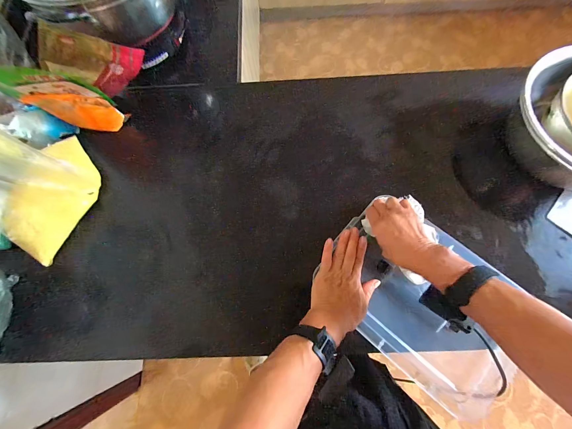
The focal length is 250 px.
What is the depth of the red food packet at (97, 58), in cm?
49.2
